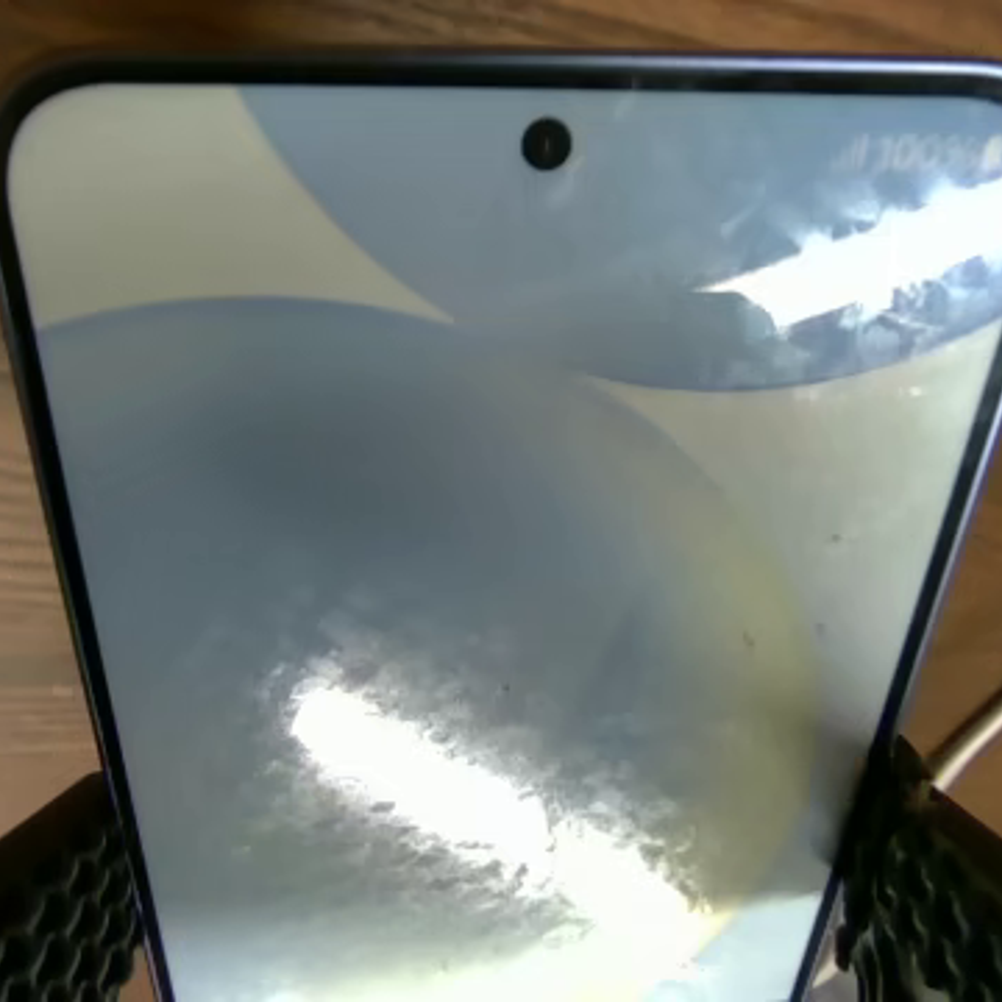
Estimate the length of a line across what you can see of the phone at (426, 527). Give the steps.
True size ≈ 7.4 cm
Opposite edges: (51, 527), (964, 527)
Apparent size = 964 - 51 = 913 px
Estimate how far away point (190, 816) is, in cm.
8.6
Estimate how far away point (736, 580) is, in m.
0.07
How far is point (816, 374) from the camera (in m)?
0.07
